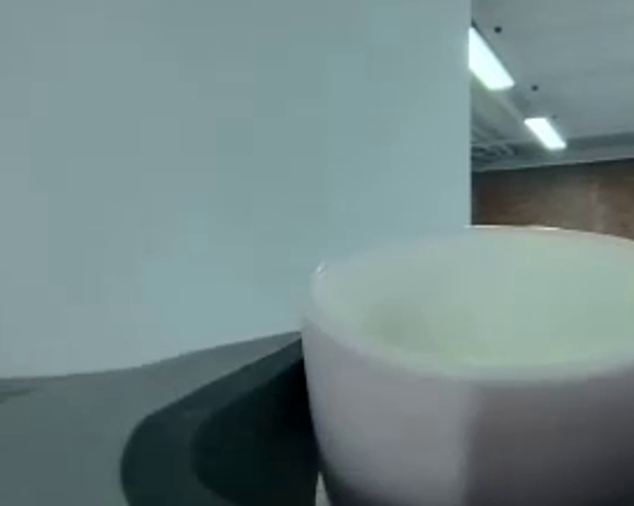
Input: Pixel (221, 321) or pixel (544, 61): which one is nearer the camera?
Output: pixel (221, 321)
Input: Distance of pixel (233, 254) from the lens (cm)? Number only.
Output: 28
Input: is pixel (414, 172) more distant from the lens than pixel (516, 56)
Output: nope
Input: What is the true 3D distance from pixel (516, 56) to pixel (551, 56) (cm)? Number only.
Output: 30
